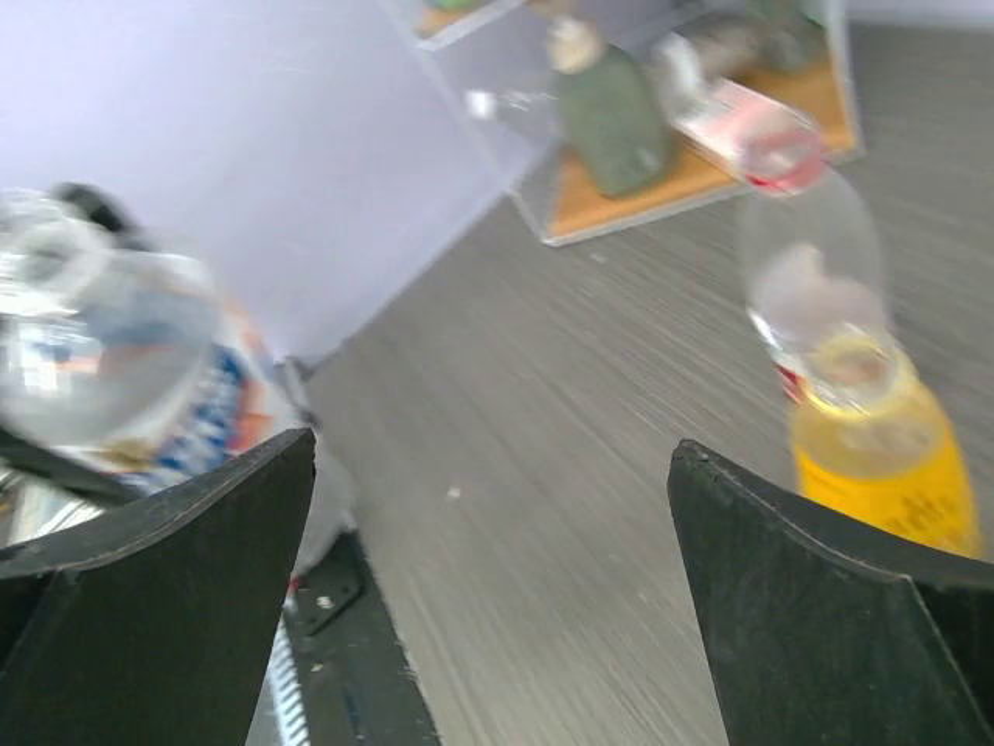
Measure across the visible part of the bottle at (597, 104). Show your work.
Real size ≈ 8.4 cm
Edge pixels: (561, 122), (648, 81)
Size in the image = √((648 - 561)² + (122 - 81)²) = 96 px
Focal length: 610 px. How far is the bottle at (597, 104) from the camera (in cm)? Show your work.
Distance from the camera = focal length · real size / size in the image = 610 · 8.4 / 96 = 53.4 cm
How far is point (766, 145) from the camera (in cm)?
25.1
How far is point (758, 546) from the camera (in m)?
0.096
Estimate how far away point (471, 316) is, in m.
0.666
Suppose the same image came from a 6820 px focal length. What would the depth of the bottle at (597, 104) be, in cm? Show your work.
Distance from the camera = focal length · real size / size in the image = 6820 · 8.4 / 96 = 596.8 cm
